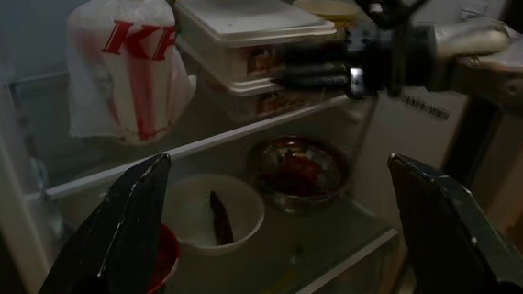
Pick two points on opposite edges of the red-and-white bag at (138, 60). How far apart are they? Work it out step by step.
True span ≈ 10.7 cm
Opposite edges: (67, 63), (181, 59)
Apparent span = √((181 − 67)² + (63 − 59)²) = 114 px
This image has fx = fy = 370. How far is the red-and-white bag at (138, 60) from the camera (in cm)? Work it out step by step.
Distance = focal length × true span ÷ apparent span = 370 × 10.7 ÷ 114 = 34.7 cm
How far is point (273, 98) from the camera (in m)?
0.451
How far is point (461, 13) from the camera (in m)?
0.442
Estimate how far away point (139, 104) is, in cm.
37.1
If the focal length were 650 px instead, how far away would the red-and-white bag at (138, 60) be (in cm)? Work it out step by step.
Distance = focal length × true span ÷ apparent span = 650 × 10.7 ÷ 114 = 61.0 cm
